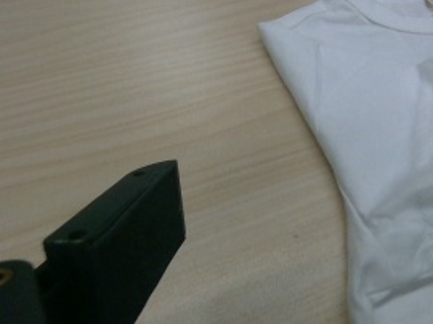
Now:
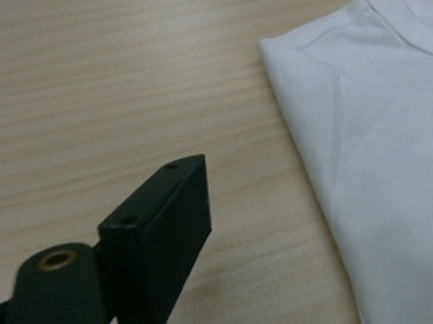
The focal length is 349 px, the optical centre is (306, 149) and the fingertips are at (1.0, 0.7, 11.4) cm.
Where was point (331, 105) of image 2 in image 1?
[313, 63]
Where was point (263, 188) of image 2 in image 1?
[267, 120]
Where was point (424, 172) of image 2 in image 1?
[384, 102]
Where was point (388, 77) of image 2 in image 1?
[357, 45]
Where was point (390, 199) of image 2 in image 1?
[359, 118]
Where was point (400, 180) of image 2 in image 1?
[366, 107]
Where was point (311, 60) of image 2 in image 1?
[298, 35]
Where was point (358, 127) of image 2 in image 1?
[334, 76]
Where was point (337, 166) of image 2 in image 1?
[320, 99]
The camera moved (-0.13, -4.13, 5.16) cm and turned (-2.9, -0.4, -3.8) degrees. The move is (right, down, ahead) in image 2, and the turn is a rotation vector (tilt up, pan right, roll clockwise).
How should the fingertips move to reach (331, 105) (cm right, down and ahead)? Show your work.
Same point in image 1: (313, 63)
Lens distortion: small
Without the rotation = (313, 63) rotated by (2.9, 0.4, 3.8) degrees = (322, 45)
Disparity in y = 45 - 105 = -60 px
Pixels from centre = 45 - 149 = -104 px
Depth = (focal length × move down - pixels from centre × move ahead) / disparity = (349 × (-4.13) - (-104) × 5.16) / (-60) = (-1441.37 - (-536.64)) / (-60) = -904.73 / (-60) = 15.1 cm
Right of the camera = (x - centre x) × depth / focal length = (331 - 306) × 15.1 / 349 = 1.1 cm
Down from the camera = (y - centre y) × depth / focal length = (105 - 149) × 15.1 / 349 = -1.9 cm
From the fingertips = (right, down, depth) - fingertips = (1.1, -1.9, 15.1) - (1.0, 0.7, 11.4) = (0.1, -2.6, 3.7) cm
If I closed now, would that point be between the fingertips? no
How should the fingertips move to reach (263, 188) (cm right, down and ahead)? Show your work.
Same point in image 1: (267, 120)
Lens distortion: small
Without the rotation = (267, 120) rotated by (2.9, 0.4, 3.8) degrees = (272, 100)
Disparity in y = 100 - 188 = -88 px
Pixels from centre = 100 - 149 = -49 px
Depth = (focal length × move down - pixels from centre × move ahead) / disparity = (349 × (-4.13) - (-49) × 5.16) / (-88) = (-1441.37 - (-252.84)) / (-88) = -1188.53 / (-88) = 13.5 cm
Right of the camera = (x - centre x) × depth / focal length = (263 - 306) × 13.5 / 349 = -1.7 cm
Down from the camera = (y - centre y) × depth / focal length = (188 - 149) × 13.5 / 349 = 1.5 cm
From the fingertips = (right, down, depth) - fingertips = (-1.7, 1.5, 13.5) - (1.0, 0.7, 11.4) = (-2.7, 0.8, 2.1) cm
If I closed now, would that point be between the fingertips? no
